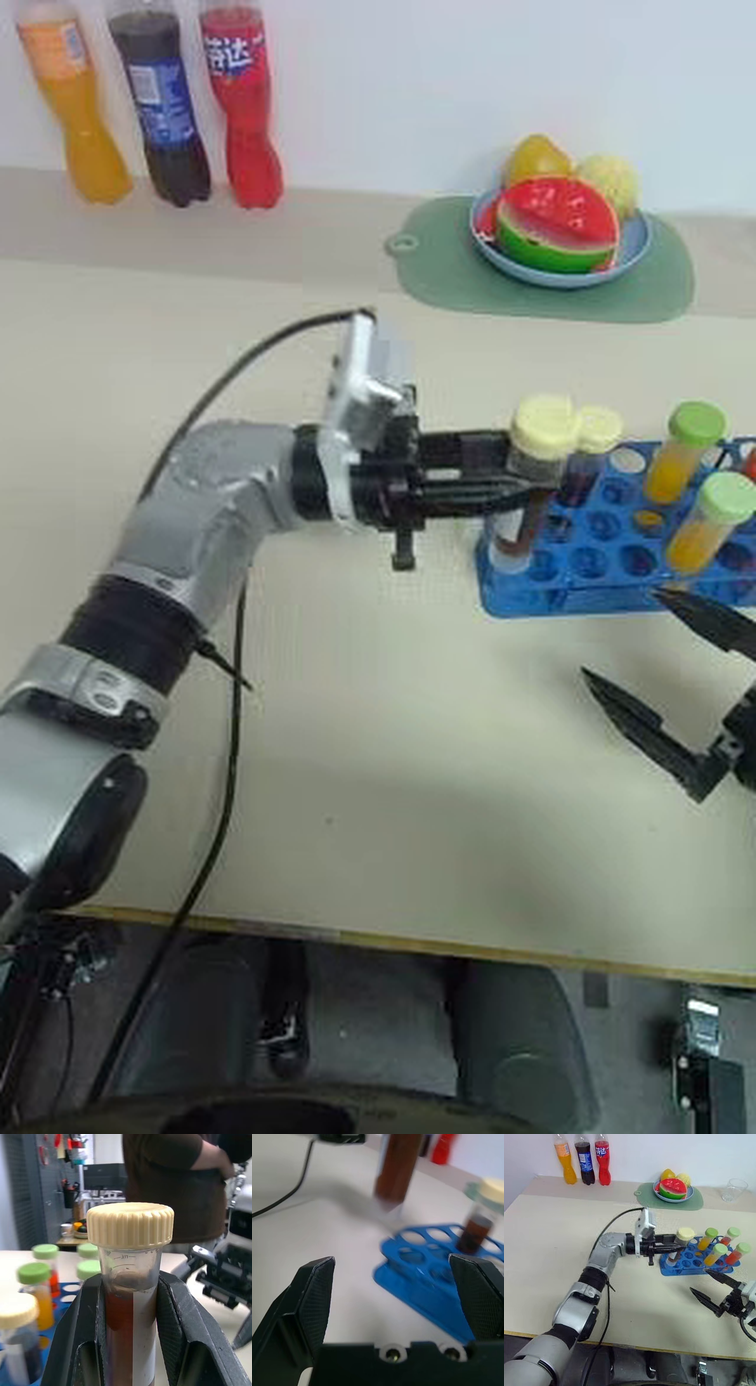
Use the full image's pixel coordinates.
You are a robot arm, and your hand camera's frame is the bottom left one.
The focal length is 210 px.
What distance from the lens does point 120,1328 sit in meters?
0.08

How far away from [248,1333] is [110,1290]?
0.455 ft

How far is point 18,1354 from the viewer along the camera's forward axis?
0.16m

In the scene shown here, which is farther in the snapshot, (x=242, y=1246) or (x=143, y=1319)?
(x=242, y=1246)

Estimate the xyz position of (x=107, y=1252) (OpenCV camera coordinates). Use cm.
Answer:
(-0.7, -0.3, 7.4)

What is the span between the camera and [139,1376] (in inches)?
3.66

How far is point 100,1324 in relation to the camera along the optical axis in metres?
0.07

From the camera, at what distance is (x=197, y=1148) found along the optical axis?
59.8 centimetres

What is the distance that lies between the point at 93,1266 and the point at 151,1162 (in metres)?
0.54

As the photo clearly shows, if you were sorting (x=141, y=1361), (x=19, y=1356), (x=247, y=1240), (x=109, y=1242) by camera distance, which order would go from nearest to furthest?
(x=109, y=1242) → (x=141, y=1361) → (x=19, y=1356) → (x=247, y=1240)

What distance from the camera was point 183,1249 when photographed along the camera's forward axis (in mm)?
792

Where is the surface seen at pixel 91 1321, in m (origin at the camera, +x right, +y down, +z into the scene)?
(-0.011, 0.019, 0.064)

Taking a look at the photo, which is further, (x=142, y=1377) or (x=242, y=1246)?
(x=242, y=1246)

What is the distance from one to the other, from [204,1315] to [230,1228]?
168mm

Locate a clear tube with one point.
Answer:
(130, 1308)

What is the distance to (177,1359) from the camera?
0.06m

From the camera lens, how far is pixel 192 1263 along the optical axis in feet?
0.75

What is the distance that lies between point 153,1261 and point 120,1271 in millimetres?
13
